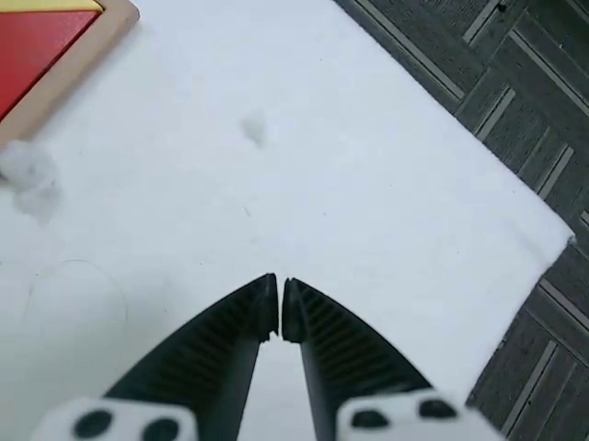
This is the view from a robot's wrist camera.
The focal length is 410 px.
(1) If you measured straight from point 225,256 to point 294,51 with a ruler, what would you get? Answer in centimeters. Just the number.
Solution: 11.0
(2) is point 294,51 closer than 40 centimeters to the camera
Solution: yes
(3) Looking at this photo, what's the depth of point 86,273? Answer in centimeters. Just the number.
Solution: 18.5
